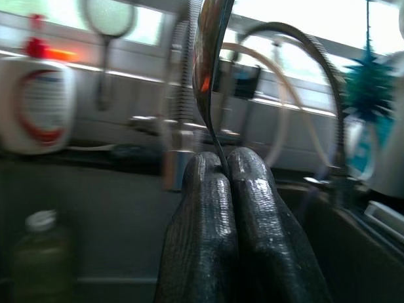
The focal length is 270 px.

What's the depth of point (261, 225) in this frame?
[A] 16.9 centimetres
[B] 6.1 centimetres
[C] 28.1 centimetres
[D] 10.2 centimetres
[B]
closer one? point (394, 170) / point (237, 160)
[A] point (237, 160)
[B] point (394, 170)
[A]
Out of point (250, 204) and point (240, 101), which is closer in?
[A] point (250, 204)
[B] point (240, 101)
[A]
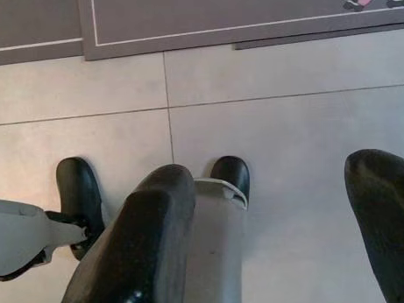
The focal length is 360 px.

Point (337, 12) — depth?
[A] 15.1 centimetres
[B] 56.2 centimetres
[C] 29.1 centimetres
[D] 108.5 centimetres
[B]
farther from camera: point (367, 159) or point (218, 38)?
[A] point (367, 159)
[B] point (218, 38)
[B]
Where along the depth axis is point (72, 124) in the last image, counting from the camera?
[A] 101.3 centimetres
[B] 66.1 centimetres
[B]
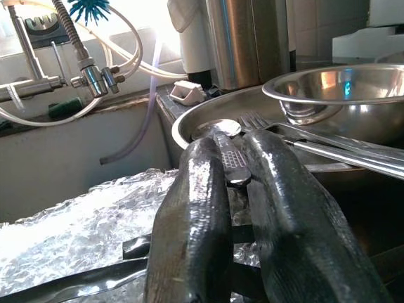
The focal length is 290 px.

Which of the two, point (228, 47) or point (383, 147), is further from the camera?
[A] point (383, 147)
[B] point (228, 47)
[B]
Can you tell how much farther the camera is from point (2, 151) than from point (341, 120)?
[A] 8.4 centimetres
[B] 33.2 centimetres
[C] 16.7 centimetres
[B]
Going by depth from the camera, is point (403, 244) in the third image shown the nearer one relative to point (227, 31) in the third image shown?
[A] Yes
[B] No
[A]
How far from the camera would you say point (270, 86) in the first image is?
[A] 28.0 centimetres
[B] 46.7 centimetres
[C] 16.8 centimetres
[B]
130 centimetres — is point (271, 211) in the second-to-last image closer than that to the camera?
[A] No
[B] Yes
[B]
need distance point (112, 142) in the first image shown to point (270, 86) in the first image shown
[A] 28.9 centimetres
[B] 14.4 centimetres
[A]
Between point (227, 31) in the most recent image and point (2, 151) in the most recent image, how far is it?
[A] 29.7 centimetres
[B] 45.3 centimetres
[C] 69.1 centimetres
[B]
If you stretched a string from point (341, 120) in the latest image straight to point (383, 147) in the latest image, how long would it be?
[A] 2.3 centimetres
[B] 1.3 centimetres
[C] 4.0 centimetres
[C]
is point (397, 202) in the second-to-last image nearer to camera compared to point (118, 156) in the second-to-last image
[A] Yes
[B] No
[A]
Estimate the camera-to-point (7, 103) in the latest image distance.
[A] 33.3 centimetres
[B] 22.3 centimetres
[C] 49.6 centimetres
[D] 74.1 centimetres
[C]
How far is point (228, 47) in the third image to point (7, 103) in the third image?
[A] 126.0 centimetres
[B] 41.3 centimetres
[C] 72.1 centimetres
[B]
